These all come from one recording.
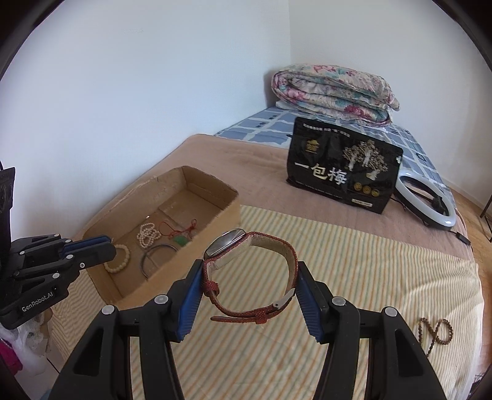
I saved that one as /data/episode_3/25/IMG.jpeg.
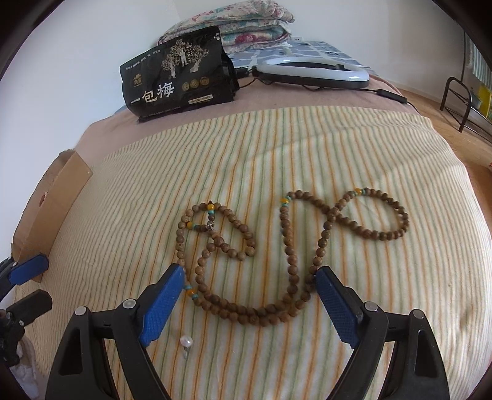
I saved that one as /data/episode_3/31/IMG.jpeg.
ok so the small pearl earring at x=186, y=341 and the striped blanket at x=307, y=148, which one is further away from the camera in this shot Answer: striped blanket
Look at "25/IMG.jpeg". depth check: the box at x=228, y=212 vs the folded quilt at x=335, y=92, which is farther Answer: folded quilt
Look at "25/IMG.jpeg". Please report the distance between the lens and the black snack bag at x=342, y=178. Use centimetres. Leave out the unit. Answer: 34.5
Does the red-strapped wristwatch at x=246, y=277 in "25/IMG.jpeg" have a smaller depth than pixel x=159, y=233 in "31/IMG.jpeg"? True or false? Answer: False
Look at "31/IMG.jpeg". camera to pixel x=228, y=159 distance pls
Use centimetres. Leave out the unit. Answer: 19.1
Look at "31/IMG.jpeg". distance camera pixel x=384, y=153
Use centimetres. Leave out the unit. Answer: 15.6
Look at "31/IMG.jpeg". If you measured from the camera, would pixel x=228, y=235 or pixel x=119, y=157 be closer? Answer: pixel x=228, y=235
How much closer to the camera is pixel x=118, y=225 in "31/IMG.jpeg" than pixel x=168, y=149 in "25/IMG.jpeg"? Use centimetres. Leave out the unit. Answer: 38.6
